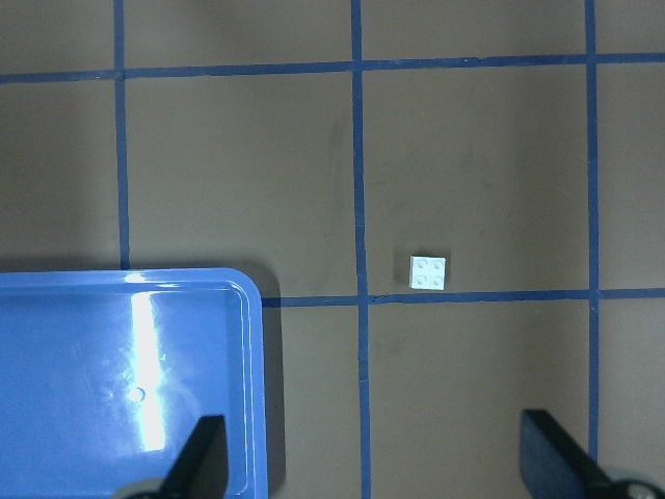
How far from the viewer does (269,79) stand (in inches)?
19.30

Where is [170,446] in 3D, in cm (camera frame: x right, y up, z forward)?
(-17.2, -20.7, 50.7)

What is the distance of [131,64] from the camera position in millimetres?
492

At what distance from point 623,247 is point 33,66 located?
0.632m

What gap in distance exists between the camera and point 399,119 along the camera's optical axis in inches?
19.28

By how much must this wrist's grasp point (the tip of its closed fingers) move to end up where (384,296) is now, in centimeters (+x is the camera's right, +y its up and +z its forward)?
(4.0, 0.9, 33.6)

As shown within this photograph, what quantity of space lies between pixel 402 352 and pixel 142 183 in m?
0.319

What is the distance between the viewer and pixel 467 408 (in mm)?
500

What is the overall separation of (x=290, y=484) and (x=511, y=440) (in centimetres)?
23.5

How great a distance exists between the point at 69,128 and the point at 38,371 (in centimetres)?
25.6

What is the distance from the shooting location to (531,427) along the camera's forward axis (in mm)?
136

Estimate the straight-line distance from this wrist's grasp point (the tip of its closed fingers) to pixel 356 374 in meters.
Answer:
0.348

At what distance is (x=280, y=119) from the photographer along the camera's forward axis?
0.492 meters

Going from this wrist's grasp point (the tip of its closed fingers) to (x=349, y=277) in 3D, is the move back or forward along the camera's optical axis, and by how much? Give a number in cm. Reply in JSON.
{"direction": "forward", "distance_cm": 33.7}

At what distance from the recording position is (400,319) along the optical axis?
498 millimetres

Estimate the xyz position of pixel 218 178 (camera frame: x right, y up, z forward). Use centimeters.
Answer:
(-11.9, 7.3, 49.5)

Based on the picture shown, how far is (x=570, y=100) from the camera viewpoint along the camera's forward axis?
0.486 m

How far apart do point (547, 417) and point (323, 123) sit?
40.2 centimetres

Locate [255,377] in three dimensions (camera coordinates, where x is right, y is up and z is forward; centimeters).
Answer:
(-7.7, -12.5, 47.0)

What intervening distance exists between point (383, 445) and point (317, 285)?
18.1 centimetres

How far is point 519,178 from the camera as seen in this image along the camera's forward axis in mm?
490

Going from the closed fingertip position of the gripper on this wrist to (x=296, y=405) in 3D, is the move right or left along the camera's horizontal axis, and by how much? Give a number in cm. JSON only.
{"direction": "left", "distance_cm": 5.1}
